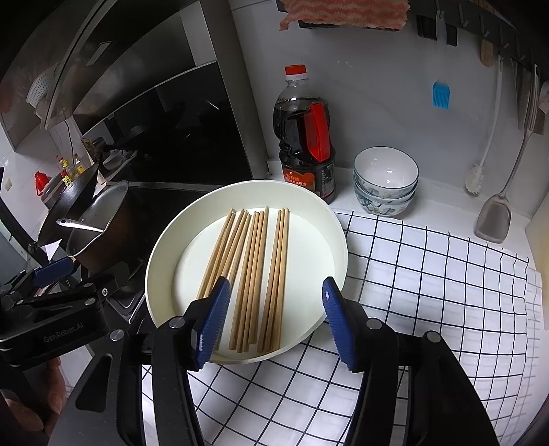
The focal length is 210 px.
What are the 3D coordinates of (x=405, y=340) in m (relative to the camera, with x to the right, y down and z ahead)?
(0.052, 0.042, 0.065)

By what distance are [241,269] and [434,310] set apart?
303mm

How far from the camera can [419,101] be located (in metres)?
0.244

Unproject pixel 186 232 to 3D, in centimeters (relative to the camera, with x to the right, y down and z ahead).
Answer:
(-16.0, -0.4, 35.7)

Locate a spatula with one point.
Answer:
[492, 220]

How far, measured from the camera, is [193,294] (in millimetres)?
301

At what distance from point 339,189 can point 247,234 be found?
216mm

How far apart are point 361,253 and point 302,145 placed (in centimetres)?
19.6

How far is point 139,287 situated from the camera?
1.131ft

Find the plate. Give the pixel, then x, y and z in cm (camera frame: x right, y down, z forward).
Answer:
(161,261), at (-18.6, 4.4, 30.9)

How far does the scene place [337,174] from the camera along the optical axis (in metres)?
0.424

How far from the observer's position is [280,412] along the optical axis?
193 millimetres

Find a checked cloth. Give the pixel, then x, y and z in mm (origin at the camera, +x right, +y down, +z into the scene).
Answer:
(429, 281), at (241, 75, 261)

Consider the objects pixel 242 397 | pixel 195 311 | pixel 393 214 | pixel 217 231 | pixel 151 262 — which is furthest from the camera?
pixel 217 231

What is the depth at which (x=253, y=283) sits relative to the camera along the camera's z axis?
0.293m

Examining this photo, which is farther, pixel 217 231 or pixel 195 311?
pixel 217 231

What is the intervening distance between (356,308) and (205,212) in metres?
0.337

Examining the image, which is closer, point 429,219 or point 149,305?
point 149,305

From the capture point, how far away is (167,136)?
426mm

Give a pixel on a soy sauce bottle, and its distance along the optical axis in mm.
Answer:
(305,144), 316 mm

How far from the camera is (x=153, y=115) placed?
1.250 feet
